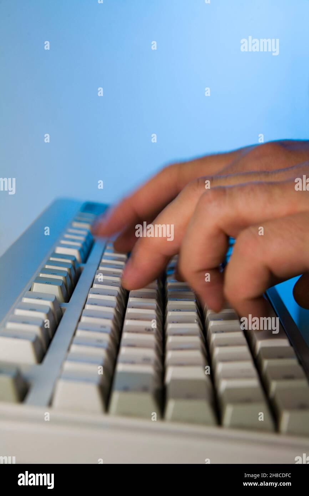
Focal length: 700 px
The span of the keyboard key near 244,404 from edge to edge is 1.8 centimeters.
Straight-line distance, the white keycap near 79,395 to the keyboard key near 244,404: 5.7 centimeters.
